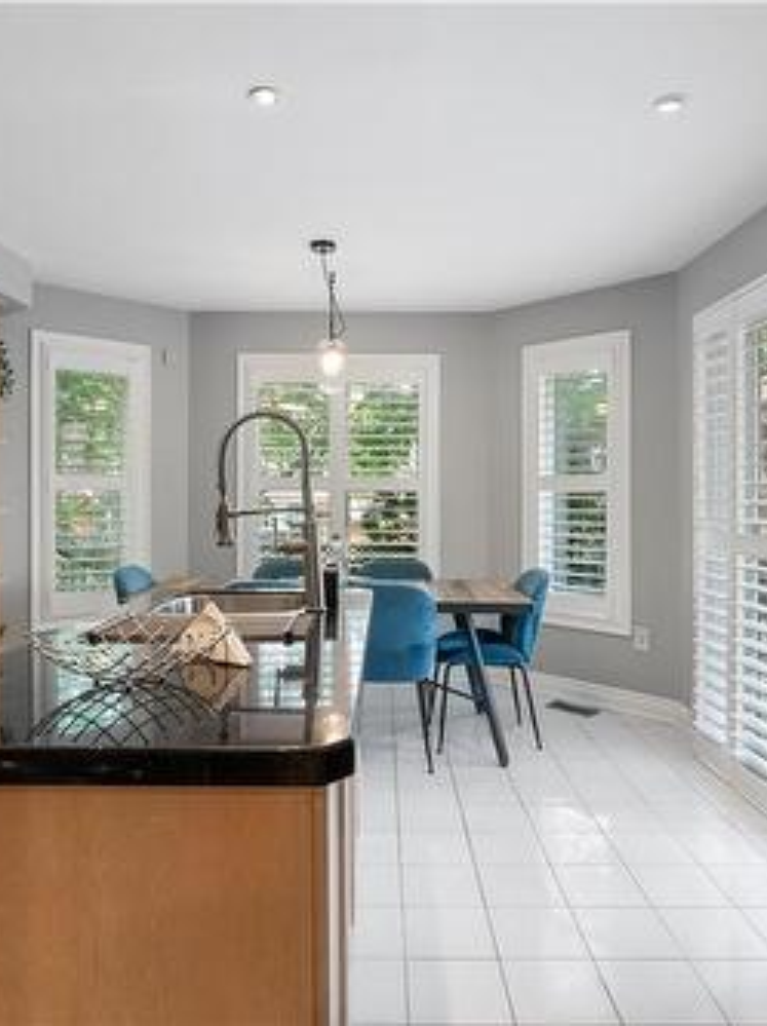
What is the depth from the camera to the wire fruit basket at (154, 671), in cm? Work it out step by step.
Edge pixels: (36, 655), (251, 656)
Actual size parallel to the image plane ≈ 34.5 cm
Size in the image = √((251 - 36)² + (656 - 655)²) = 215 px
Focal length ≈ 820 px
Depth = focal length × actual size / size in the image = 820 × 34.5 / 215 = 131.6 cm
